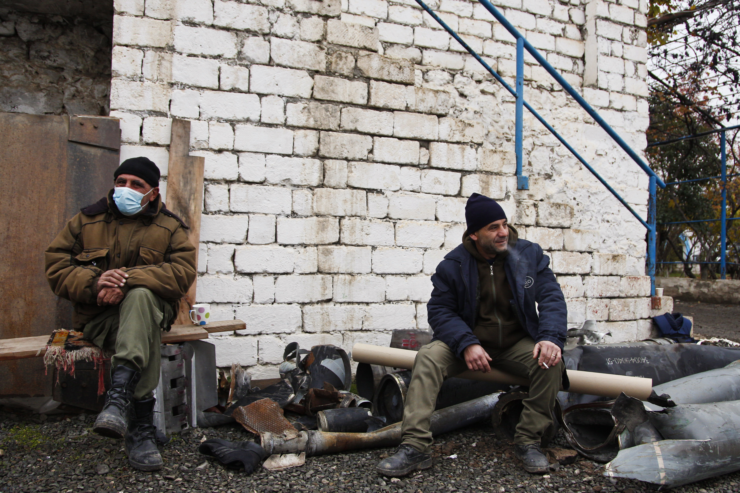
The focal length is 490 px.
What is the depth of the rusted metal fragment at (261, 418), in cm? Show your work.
Opposite edges: (232, 414), (297, 432)
True size ≈ 41.1 cm
Apparent size = √((297 - 232)² + (432 - 414)²) = 67 px
Distance from the camera = focal length × true size / apparent size = 490 × 41.1 / 67 = 300.6 cm
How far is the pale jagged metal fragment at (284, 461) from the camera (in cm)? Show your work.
Opposite edges: (262, 464), (305, 460)
True size ≈ 22.8 cm
Apparent size = √((305 - 262)² + (464 - 460)²) = 43 px
Distance from the camera = focal length × true size / apparent size = 490 × 22.8 / 43 = 259.8 cm
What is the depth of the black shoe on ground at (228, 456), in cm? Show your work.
Opposite edges: (202, 442), (259, 462)
True size ≈ 32.2 cm
Apparent size = √((259 - 202)² + (462 - 442)²) = 60 px
Distance from the camera = focal length × true size / apparent size = 490 × 32.2 / 60 = 263.0 cm
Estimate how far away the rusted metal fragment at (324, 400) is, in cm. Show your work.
Opposite edges: (305, 395), (344, 395)
True size ≈ 26.9 cm
Apparent size = 344 - 305 = 39 px
Distance from the camera = focal length × true size / apparent size = 490 × 26.9 / 39 = 338.0 cm
